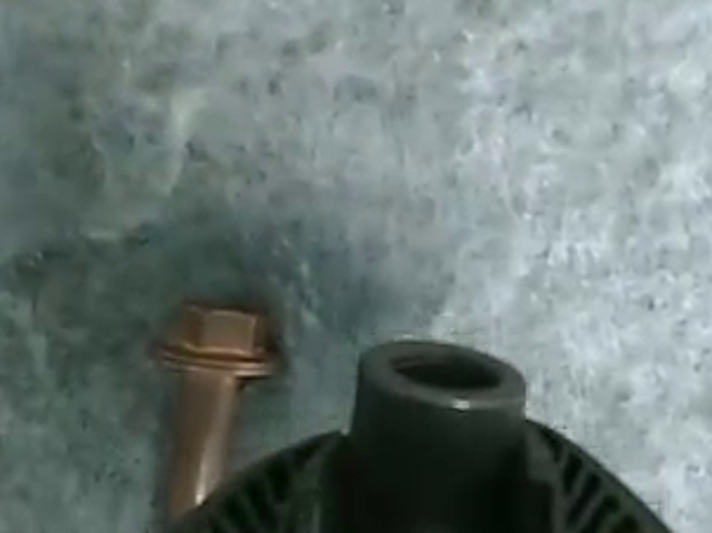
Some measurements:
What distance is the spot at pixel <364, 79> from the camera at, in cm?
16.9 cm

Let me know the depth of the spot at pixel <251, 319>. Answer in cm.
16.3 cm

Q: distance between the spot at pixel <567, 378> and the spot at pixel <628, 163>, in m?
0.034 m

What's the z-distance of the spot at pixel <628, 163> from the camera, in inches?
6.2 in

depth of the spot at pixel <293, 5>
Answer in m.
0.172 m

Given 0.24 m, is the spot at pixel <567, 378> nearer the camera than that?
Yes

